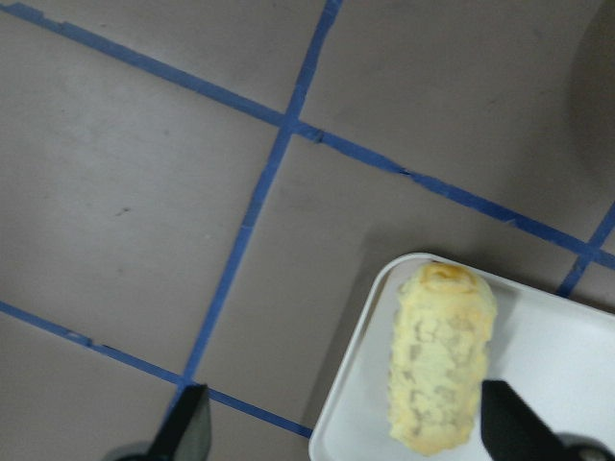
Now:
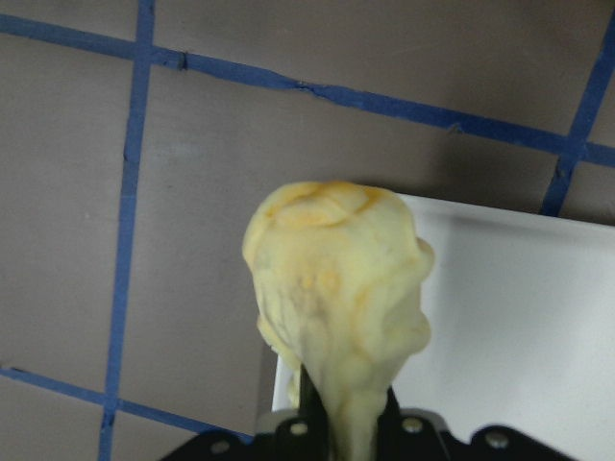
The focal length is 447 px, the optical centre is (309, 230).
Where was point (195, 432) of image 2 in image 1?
[250, 415]
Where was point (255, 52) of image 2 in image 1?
[376, 141]
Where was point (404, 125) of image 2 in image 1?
[475, 214]
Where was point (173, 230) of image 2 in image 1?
[277, 259]
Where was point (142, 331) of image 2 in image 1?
[230, 332]
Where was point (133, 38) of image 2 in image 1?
[283, 111]
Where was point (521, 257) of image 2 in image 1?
[537, 322]
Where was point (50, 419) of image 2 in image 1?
[128, 391]
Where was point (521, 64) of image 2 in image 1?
[566, 189]
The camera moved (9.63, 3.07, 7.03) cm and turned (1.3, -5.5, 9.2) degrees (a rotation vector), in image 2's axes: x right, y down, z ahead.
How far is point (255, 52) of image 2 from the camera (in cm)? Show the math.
Match in image 1: (376, 141)
Lens distortion: small
With the camera's turn undone = (376, 141) rotated by (-1.3, 5.5, -9.2) degrees = (405, 137)
Parallax in x = 405 − 255 = 150 px
Pixels from centre = 405 − 309 = 96 px
Depth = (focal length × move right − pixels from centre × move ahead) / parallax = (447 × 9.63 − 96 × 7.03) / 150 = (4304.61 − 674.88) / 150 = 3629.73 / 150 = 24.2 cm
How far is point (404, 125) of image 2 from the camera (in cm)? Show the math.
Match in image 1: (475, 214)
Lens distortion: small
With the camera's turn undone = (475, 214) rotated by (-1.3, 5.5, -9.2) degrees = (521, 193)
Parallax in x = 521 − 404 = 117 px
Pixels from centre = 521 − 309 = 212 px
Depth = (focal length × move right − pixels from centre × move ahead) / parallax = (447 × 9.63 − 212 × 7.03) / 117 = (4304.61 − 1490.36) / 117 = 2814.25 / 117 = 24.1 cm
